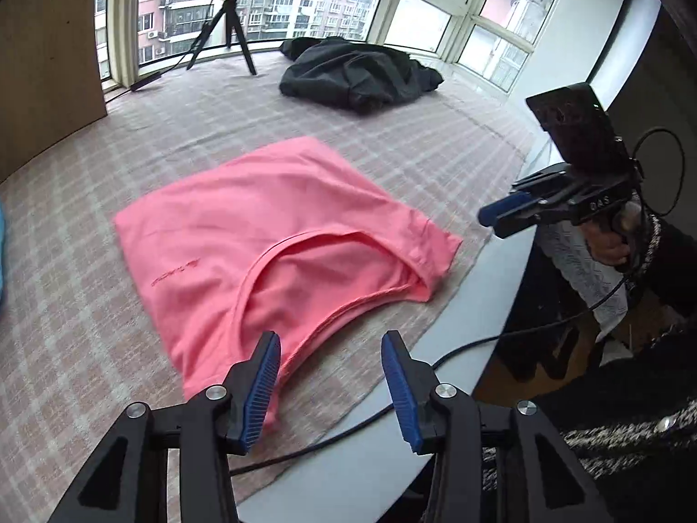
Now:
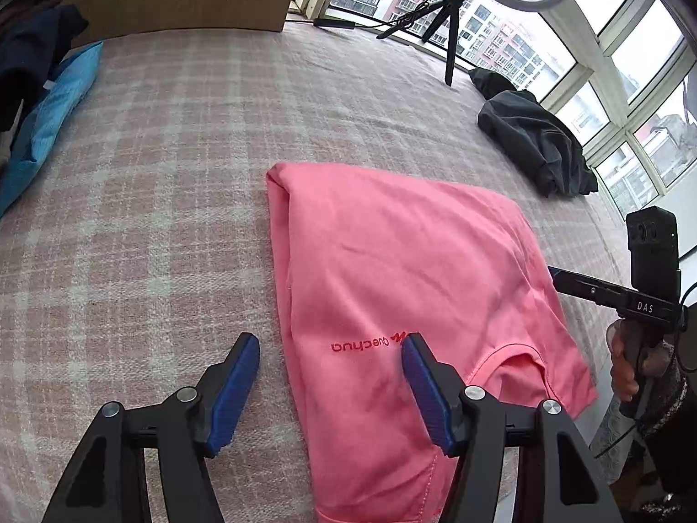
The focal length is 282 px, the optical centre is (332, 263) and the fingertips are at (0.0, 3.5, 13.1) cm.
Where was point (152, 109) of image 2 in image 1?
[47, 223]
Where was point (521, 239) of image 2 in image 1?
[312, 159]
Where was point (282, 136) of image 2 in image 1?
[123, 196]
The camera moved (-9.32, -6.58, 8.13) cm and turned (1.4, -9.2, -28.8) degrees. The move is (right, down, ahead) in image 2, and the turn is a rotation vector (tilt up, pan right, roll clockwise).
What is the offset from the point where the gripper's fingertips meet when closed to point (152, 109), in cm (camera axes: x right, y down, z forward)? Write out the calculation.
In image 1: (47, 223)
Lens distortion: too large to triangulate
Depth by eye: about 16.7 cm
Right of the camera: about -14.4 cm
Down from the camera: about -12.3 cm
Offset = (right, down, depth) - fingertips = (-14.4, -12.3, 16.7) - (0.0, 3.5, 13.1) = (-14.4, -15.8, 3.6) cm
Between the fingers? no
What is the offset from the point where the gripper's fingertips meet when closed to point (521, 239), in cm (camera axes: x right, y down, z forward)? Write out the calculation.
In image 1: (312, 159)
Lens distortion: too large to triangulate
Depth by eye: about 20.8 cm
Right of the camera: about 16.7 cm
Down from the camera: about -2.2 cm
Offset = (right, down, depth) - fingertips = (16.7, -2.2, 20.8) - (0.0, 3.5, 13.1) = (16.7, -5.7, 7.7) cm
Between the fingers? no
